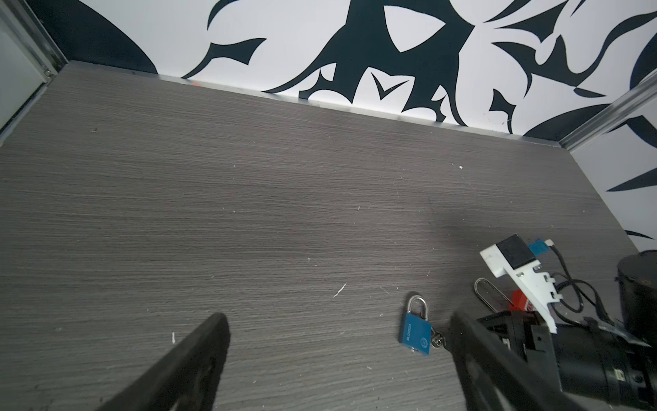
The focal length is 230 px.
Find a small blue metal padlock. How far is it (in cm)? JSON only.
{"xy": [416, 328], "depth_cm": 29.2}
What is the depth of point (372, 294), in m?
0.31
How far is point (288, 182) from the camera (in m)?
0.37
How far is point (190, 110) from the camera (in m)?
0.39
